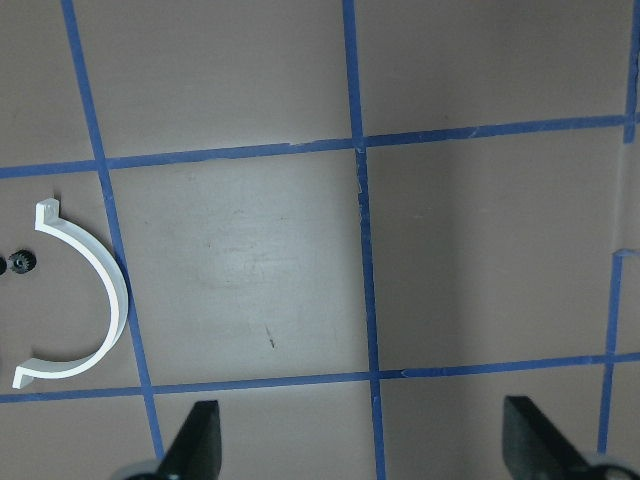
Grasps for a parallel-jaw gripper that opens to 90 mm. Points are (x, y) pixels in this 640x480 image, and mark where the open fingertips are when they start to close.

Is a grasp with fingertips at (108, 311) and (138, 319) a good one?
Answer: Yes

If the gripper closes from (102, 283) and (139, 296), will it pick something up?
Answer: Yes

